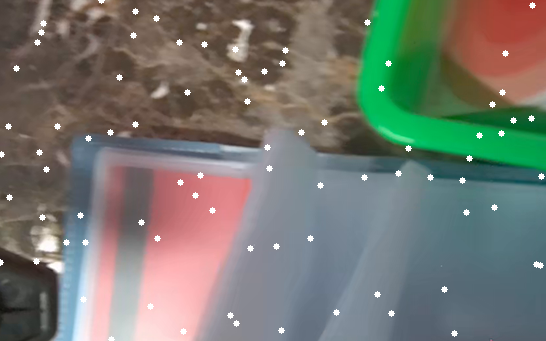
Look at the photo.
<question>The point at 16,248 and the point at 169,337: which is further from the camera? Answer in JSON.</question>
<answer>{"value": "point at 16,248"}</answer>
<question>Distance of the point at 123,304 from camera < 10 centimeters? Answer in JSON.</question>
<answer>{"value": false}</answer>
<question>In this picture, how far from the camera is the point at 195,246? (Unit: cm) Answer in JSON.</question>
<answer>{"value_cm": 14.3}</answer>
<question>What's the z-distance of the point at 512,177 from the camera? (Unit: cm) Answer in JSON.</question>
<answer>{"value_cm": 12.4}</answer>
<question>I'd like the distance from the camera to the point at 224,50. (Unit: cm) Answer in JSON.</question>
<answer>{"value_cm": 14.8}</answer>
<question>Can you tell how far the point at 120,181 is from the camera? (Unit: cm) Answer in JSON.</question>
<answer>{"value_cm": 15.3}</answer>
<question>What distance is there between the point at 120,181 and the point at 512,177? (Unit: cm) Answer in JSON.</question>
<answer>{"value_cm": 11.5}</answer>
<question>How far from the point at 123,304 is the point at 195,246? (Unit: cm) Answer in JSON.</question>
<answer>{"value_cm": 3.5}</answer>
